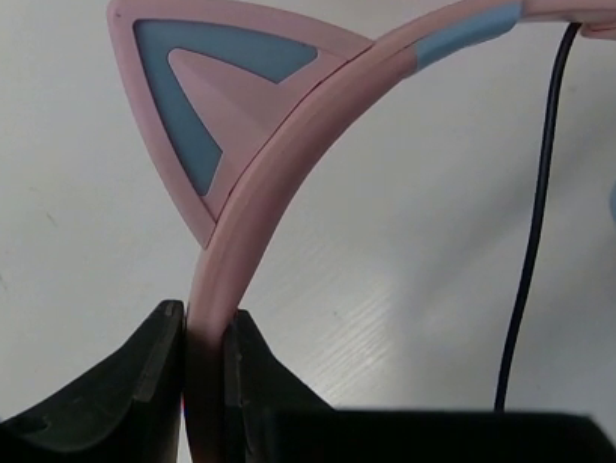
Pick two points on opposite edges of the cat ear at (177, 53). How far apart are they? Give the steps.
True size ~ 4.5 cm
Opposite edges: (113, 0), (274, 133)
Size in the image = sqrt((274 - 113)**2 + (133 - 0)**2) = 209 px
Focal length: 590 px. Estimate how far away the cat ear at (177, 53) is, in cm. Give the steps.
Depth = focal length * true size / size in the image = 590 * 4.5 / 209 = 12.7 cm
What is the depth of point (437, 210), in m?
0.348
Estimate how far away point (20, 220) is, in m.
0.462
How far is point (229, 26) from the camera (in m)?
0.125
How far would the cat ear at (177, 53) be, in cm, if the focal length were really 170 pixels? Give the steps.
Depth = focal length * true size / size in the image = 170 * 4.5 / 209 = 3.7 cm
